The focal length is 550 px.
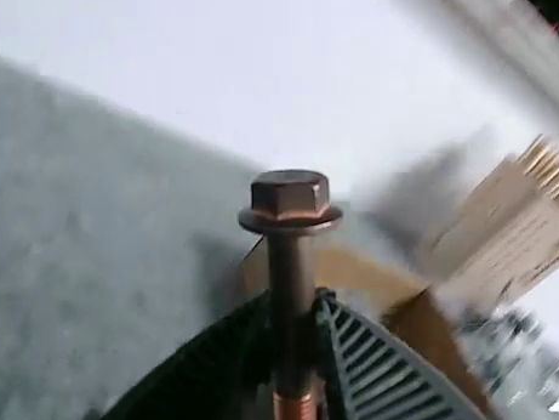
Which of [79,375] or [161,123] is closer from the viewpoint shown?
[79,375]

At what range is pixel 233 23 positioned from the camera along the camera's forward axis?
45.3cm

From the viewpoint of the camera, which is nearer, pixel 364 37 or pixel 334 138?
pixel 364 37

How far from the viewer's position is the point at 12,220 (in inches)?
12.22

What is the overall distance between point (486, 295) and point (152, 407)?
585mm

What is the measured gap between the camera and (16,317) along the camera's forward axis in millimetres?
258

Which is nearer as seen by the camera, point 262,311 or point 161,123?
point 262,311

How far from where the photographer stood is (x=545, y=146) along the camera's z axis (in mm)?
656

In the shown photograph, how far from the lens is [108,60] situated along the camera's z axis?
43.4 cm

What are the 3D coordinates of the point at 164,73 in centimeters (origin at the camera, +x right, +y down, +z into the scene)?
(-9.3, -11.1, 45.6)

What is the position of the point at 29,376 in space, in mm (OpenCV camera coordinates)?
(-106, 71, 237)

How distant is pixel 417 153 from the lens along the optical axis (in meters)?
0.62

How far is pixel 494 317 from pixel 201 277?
41.8cm

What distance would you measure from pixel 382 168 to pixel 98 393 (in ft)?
1.42

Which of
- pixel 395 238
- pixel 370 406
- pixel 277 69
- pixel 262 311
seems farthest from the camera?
pixel 395 238

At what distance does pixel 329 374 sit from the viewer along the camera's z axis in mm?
104

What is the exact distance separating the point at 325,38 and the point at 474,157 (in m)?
0.27

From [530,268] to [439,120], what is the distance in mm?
197

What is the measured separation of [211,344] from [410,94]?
0.49 metres

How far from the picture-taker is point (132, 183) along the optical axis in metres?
0.42

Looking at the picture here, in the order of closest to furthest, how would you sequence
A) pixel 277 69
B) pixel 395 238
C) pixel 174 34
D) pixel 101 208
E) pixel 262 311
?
pixel 262 311, pixel 101 208, pixel 174 34, pixel 277 69, pixel 395 238

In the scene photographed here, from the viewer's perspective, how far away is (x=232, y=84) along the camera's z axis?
19.05 inches

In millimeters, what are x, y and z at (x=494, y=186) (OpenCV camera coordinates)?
(237, -26, 594)
